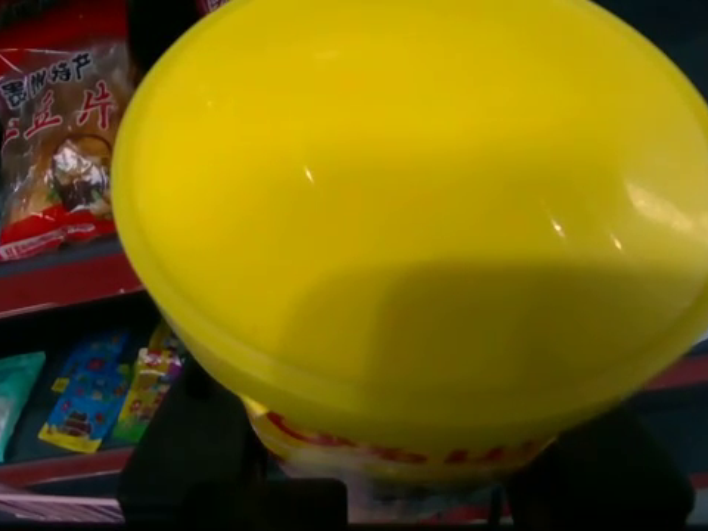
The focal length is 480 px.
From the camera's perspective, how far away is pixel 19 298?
1.553 ft

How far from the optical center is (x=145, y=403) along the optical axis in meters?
0.805

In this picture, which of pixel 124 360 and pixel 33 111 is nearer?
pixel 33 111

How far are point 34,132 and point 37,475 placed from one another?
2.271ft

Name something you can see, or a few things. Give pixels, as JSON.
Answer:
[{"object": "yellow-lidded can", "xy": [427, 207]}]

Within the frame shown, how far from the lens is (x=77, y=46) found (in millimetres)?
496

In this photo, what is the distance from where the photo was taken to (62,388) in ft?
2.892

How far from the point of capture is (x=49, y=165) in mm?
462

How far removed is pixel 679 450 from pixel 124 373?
1110 mm

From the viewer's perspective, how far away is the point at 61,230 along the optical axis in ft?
1.519

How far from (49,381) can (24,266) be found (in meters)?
0.587

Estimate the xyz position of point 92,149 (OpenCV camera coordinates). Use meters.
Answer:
(-0.252, -0.112, 0.457)

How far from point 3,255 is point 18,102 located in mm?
164

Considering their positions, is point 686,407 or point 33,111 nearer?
point 33,111

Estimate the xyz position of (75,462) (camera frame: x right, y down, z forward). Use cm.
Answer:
(-49.2, 35.1, 82.5)

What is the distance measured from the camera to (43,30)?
0.506 metres

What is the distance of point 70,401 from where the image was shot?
2.742 ft
